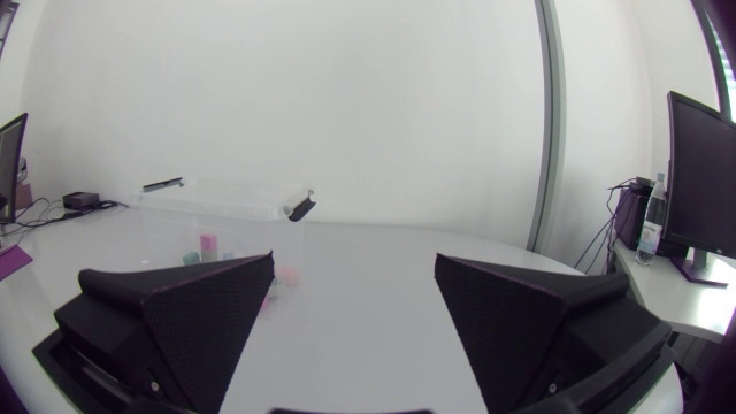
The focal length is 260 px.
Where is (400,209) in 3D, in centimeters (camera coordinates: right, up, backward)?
(13.6, -5.1, -81.9)

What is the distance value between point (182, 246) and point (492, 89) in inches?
36.74

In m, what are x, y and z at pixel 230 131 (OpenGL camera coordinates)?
(-0.406, 0.199, -0.752)

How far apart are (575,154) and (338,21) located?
1.037m

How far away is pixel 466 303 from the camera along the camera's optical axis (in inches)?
3.02

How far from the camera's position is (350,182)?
0.797 metres

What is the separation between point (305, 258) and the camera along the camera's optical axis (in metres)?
0.554

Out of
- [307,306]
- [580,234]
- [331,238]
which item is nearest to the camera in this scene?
[307,306]

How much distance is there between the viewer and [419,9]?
685 millimetres

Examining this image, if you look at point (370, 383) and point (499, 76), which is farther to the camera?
point (499, 76)

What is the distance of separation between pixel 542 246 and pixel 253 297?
762 mm

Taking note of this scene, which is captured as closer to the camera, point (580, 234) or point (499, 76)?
point (499, 76)

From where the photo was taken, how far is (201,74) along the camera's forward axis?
0.707m

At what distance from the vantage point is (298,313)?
35.9 cm

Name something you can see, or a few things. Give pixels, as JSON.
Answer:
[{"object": "container", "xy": [224, 198]}]

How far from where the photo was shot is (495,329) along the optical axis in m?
0.060

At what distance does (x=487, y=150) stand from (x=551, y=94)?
30.0 centimetres

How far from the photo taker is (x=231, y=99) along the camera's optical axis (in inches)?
28.80
